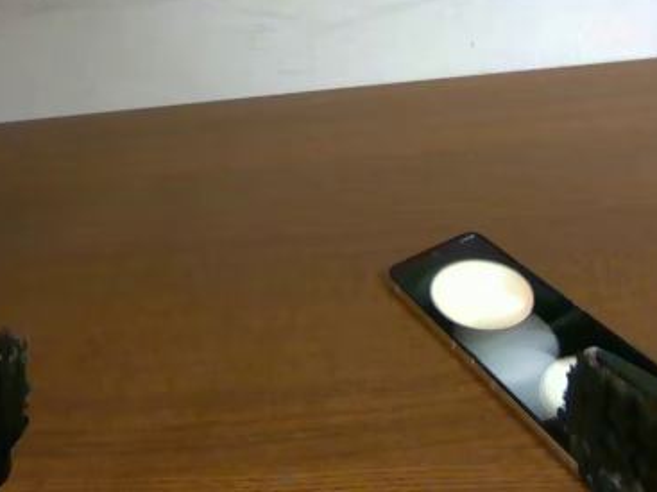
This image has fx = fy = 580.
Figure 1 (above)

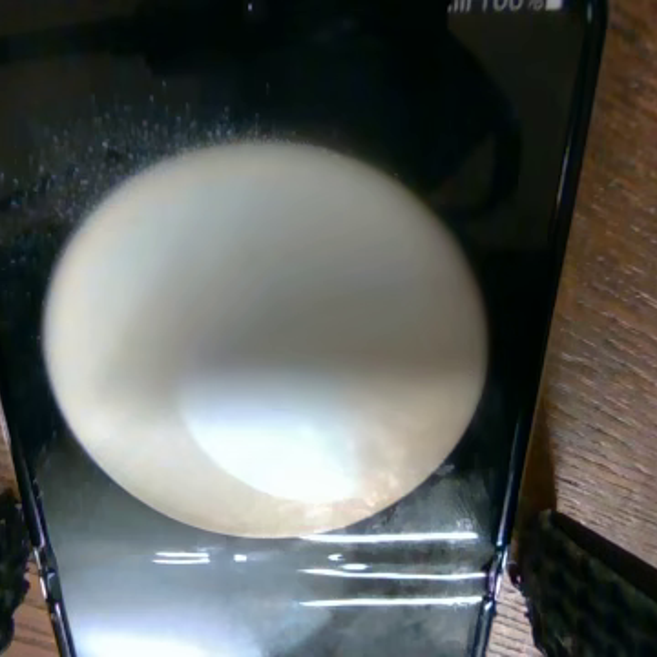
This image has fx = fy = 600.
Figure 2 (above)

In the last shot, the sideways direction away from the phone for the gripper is right.
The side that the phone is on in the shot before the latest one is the right.
